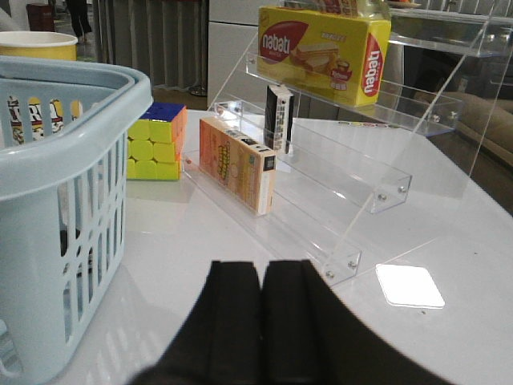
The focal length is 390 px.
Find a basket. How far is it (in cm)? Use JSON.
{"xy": [65, 160], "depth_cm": 19.0}
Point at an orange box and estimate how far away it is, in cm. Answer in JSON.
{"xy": [236, 164], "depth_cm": 50.2}
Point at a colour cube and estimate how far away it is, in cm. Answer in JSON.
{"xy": [156, 140], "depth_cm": 53.6}
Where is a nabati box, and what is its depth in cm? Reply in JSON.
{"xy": [325, 44], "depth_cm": 45.8}
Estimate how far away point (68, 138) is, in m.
0.20
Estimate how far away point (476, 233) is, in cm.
50.1
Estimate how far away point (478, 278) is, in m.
0.42
